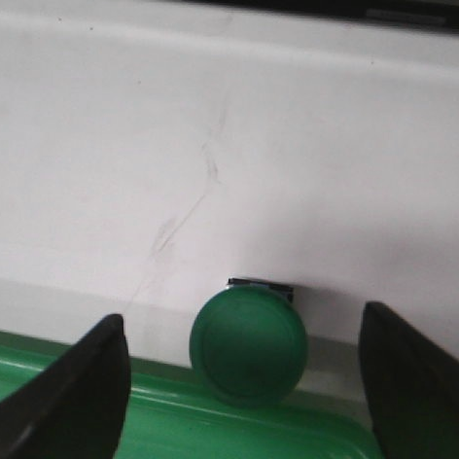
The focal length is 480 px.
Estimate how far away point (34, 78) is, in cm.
25.3
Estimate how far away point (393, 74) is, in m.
0.240
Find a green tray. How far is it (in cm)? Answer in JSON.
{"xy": [174, 419], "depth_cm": 22.5}
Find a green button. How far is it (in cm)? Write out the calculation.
Pixel: (247, 336)
Opposite edges: (247, 286), (247, 406)
Size in pixels = 406 - 286 = 120 px
Physical size ≈ 3.8 cm
Distance from the camera = focal length · physical size / size in pixels = 480 · 3.8 / 120 = 15.2 cm
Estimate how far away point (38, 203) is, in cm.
24.4
